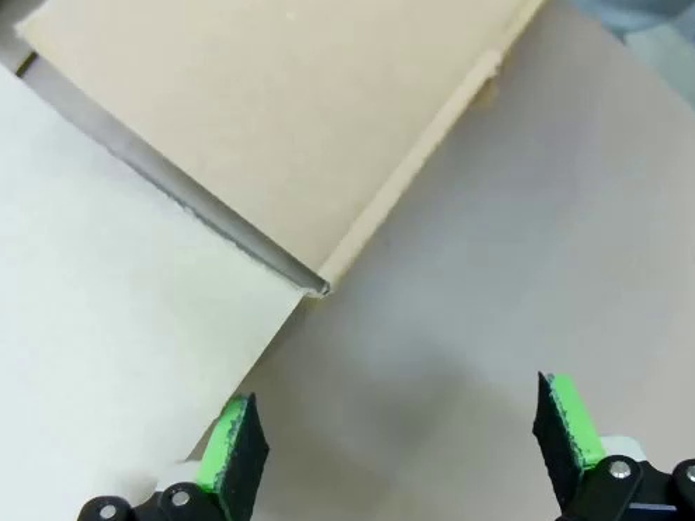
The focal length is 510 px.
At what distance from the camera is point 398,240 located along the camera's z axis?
25.3 centimetres

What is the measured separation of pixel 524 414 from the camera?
0.23 metres

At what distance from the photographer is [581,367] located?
0.787 feet

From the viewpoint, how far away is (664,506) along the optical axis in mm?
84

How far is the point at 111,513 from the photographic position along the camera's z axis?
93mm

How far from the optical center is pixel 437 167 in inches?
10.27

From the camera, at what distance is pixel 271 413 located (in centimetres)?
24.2

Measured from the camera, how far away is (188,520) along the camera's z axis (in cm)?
9.0

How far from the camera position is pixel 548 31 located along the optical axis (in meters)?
0.28
